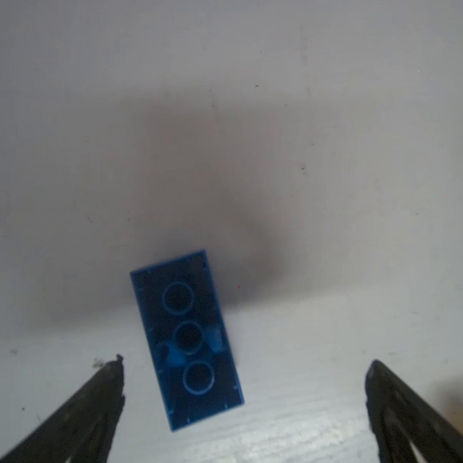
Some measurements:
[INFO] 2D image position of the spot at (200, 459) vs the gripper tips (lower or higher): Lower.
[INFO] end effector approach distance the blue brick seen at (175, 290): 2.4 centimeters.
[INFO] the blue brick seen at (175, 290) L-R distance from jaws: Left by 2.8 centimeters.
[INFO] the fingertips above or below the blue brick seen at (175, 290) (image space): Below.
